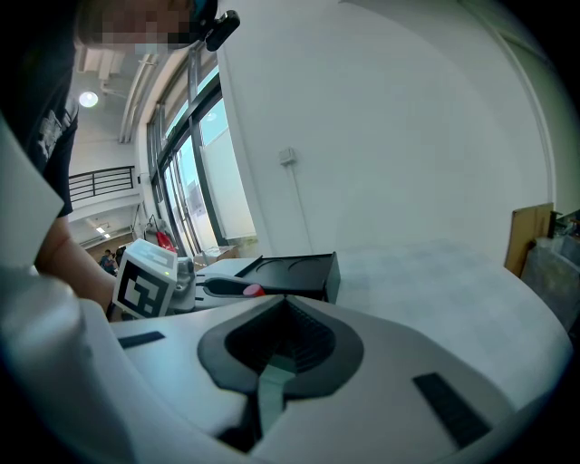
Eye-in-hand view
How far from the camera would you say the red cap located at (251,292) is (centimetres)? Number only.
18.9
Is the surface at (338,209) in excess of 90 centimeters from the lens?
no
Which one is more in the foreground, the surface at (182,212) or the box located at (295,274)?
box located at (295,274)
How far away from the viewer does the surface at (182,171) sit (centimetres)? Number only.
173.7
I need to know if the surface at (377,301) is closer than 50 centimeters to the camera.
yes
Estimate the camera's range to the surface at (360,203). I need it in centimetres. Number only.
62.2
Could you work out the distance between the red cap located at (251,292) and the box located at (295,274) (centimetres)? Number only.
12.8
